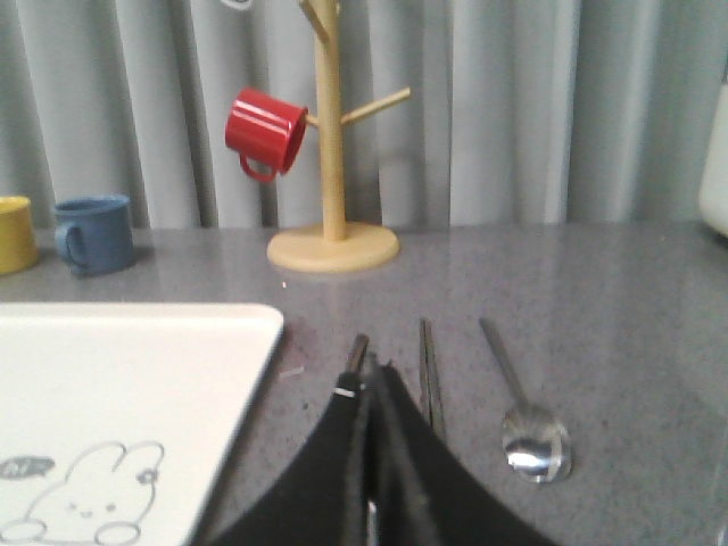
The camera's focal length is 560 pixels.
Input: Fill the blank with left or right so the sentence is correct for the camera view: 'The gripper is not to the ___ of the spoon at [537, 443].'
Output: right
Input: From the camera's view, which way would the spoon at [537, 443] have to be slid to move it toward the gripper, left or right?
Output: left
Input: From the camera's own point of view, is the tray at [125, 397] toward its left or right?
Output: left
